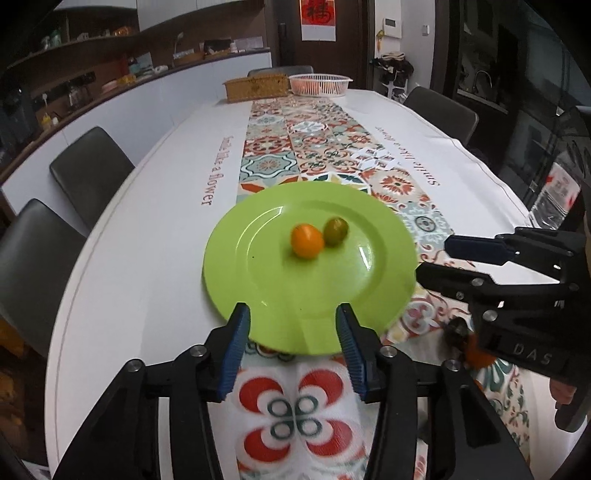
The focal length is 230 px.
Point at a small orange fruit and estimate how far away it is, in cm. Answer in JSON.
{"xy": [306, 239], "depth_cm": 21.6}
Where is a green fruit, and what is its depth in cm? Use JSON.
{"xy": [335, 229], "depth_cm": 23.0}
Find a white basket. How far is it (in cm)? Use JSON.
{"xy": [308, 84], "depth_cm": 71.5}
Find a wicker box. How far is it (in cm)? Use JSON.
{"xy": [272, 85], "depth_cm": 72.2}
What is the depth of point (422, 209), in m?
0.283
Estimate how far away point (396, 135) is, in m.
0.465
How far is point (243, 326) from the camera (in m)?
0.103
